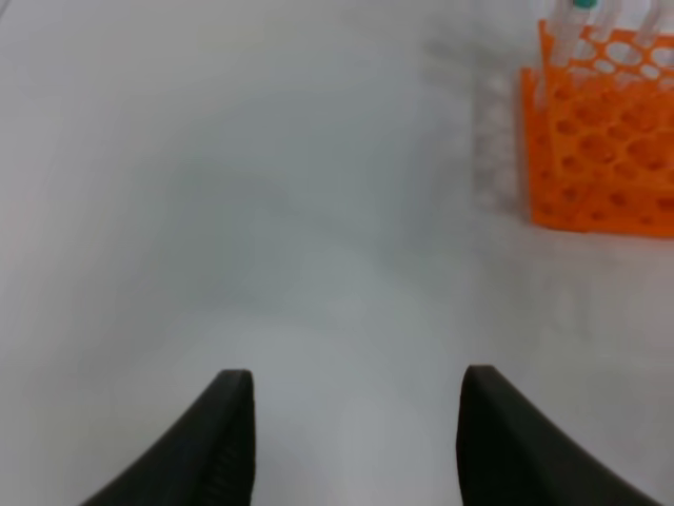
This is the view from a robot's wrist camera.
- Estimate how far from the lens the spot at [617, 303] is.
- Approx. 44.4 centimeters.
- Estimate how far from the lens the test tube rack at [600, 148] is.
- Approx. 44.1 centimeters.
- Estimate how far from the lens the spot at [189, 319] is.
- Approx. 39.7 centimeters.
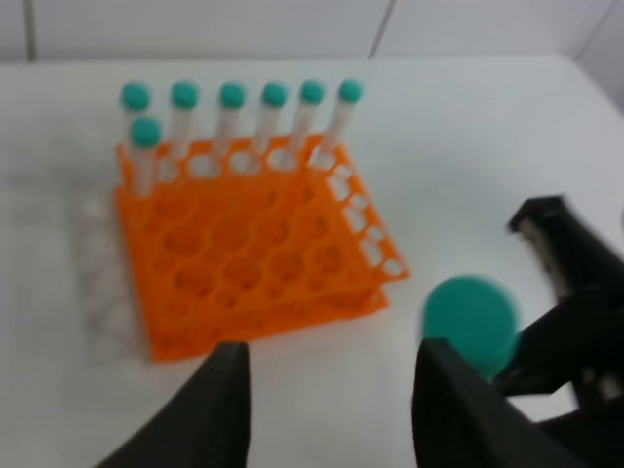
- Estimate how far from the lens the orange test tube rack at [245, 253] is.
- Approx. 43.8 centimeters.
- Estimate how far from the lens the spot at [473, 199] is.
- Approx. 60.3 centimeters.
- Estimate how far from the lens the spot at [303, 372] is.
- Approx. 44.8 centimeters.
